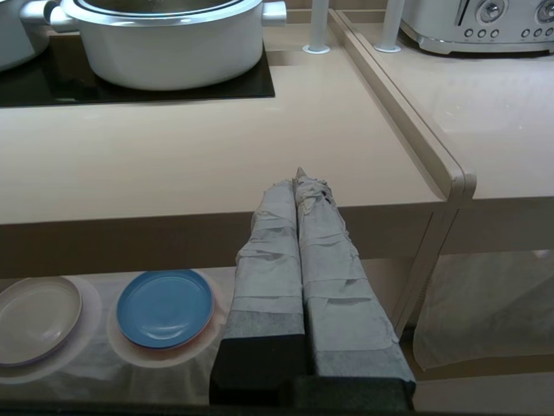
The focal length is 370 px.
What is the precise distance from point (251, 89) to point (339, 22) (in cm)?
36.4

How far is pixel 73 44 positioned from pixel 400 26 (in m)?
0.696

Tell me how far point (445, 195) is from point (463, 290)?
0.383m

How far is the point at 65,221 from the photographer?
0.375m

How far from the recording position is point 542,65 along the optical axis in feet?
2.379

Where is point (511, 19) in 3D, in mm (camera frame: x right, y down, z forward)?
(431, -347, 696)

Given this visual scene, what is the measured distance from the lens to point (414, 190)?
42.3 centimetres

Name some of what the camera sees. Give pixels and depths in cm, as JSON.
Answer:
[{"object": "cloth", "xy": [101, 369], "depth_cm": 67.9}, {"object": "counter", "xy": [123, 161], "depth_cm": 45.6}]

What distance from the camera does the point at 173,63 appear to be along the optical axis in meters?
0.559

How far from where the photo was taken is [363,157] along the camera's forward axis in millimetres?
472

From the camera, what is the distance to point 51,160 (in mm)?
455

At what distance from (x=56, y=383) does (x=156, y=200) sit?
0.500 meters

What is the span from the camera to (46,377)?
0.658m

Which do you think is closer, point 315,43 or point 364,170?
point 364,170

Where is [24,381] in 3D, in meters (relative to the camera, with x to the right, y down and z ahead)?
(-0.459, 0.314, 0.650)

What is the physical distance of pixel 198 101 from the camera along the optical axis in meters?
0.582

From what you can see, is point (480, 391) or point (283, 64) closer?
point (283, 64)

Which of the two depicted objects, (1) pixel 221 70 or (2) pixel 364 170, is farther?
(1) pixel 221 70
